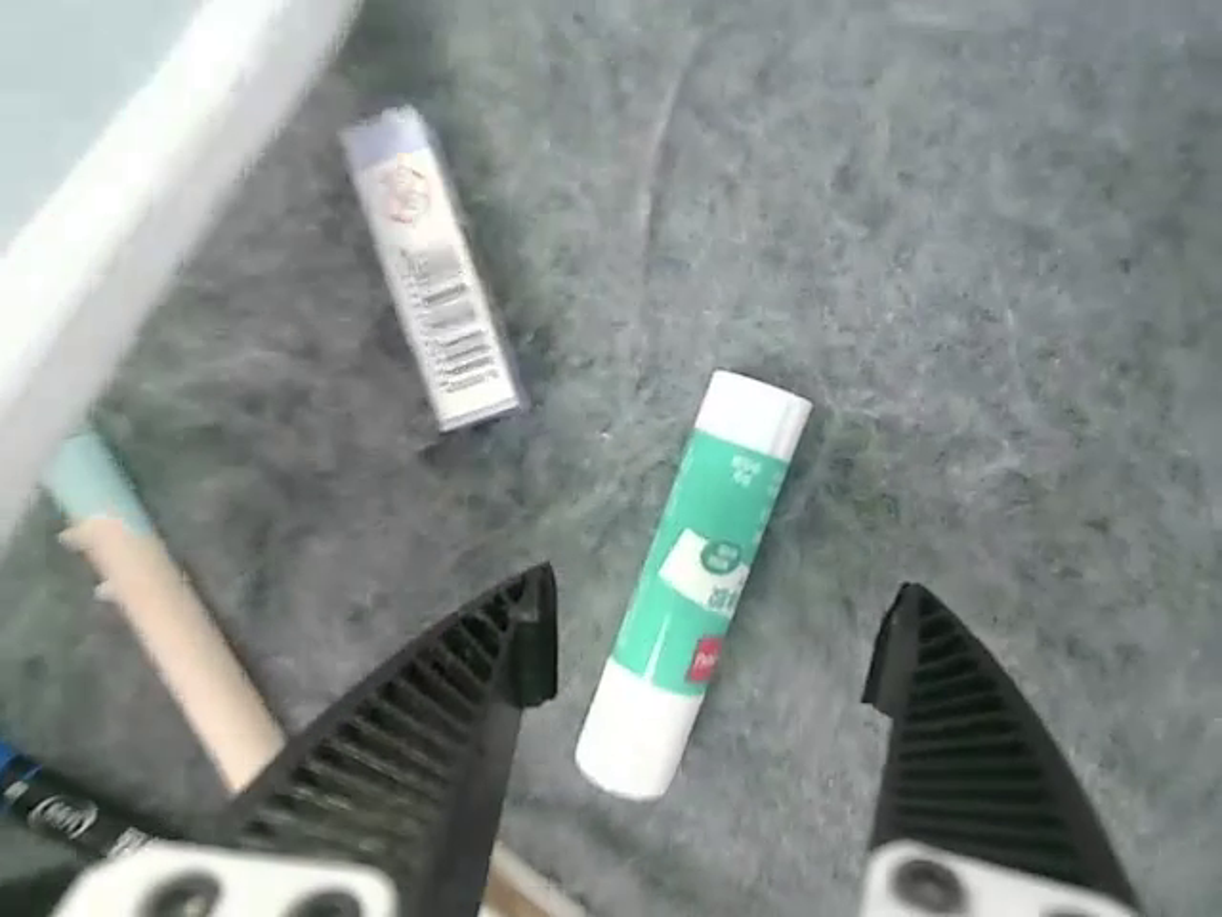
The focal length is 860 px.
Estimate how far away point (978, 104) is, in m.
0.188
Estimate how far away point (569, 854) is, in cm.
18.5
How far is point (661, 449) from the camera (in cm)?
18.6
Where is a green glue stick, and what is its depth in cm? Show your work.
Position in the image: (701, 547)
Edge pixels: (612, 794), (765, 382)
Apparent size = √((765 − 612)² + (794 − 382)²) = 439 px
True size ≈ 8.9 cm
Distance = focal length × true size ÷ apparent size = 860 × 8.9 ÷ 439 = 17.4 cm
